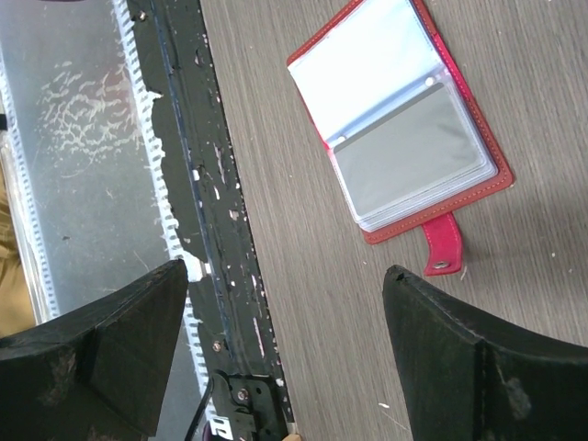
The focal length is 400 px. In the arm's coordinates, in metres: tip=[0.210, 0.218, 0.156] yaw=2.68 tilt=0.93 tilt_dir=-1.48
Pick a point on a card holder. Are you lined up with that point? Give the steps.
Card holder: pixel (413, 151)
Spot straight below the gripper: (410, 230)
Gap right in the picture ≈ 0.004 m
Gap up in the picture ≈ 0.052 m
Picture right, in the arm's axes = (cos(yaw), sin(yaw)) = (cos(2.68), sin(2.68)) = (-0.895, 0.445)
Picture up, in the arm's axes = (-sin(yaw), cos(yaw)) = (-0.445, -0.895)
Move = gap right × picture right + gap up × picture up = 0.004 × (-0.895, 0.445) + 0.052 × (-0.445, -0.895) = (-0.027, -0.045) m
Target = tip + move = (0.210, 0.218) + (-0.027, -0.045) = (0.183, 0.173) m
Distance to move = √((-0.027)² + (-0.045)²) = 0.052 m
Lined up (within 0.02 m)? 0.052 ≥ 0.02, so no
